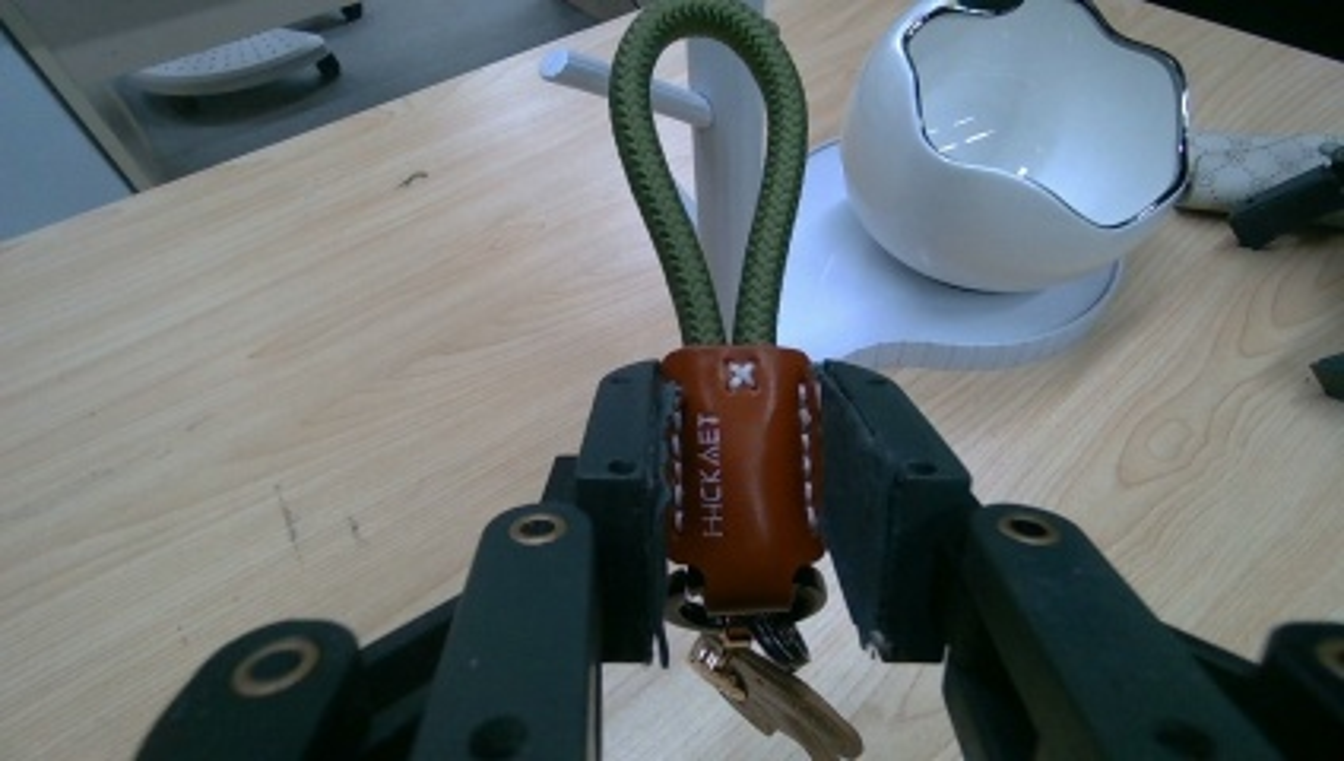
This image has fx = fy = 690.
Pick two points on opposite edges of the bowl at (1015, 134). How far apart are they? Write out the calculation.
Real size ≈ 13.3 cm
Edge pixels: (841, 145), (1183, 145)
Apparent size = 1183 - 841 = 342 px
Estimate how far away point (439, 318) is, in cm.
33.1
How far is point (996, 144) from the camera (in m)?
0.33
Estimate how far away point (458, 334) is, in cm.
32.4
